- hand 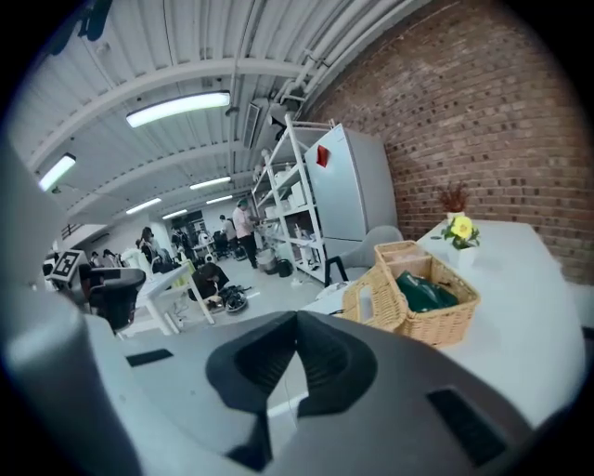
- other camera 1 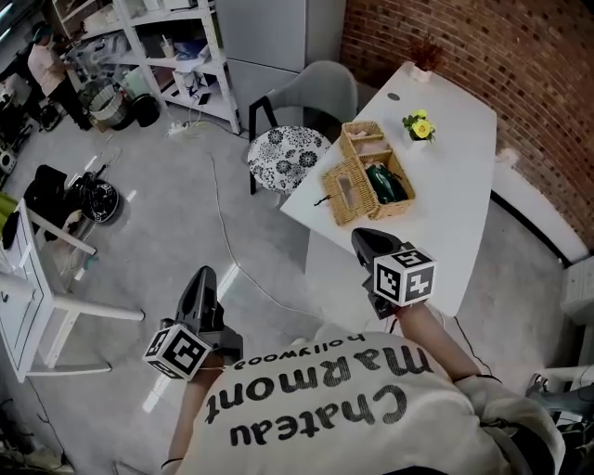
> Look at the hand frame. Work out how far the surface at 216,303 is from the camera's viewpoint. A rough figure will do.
Around 1.8 m.
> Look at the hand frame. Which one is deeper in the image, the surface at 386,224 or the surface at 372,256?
The surface at 386,224 is further away.
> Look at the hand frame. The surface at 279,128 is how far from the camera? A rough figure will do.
Somewhere near 2.1 m.
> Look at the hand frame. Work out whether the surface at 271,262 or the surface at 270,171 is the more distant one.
The surface at 271,262 is further.
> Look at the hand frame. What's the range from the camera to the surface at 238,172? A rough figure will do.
About 4.5 m.
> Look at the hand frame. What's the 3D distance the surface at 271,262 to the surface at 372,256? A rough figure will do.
About 1.9 m.
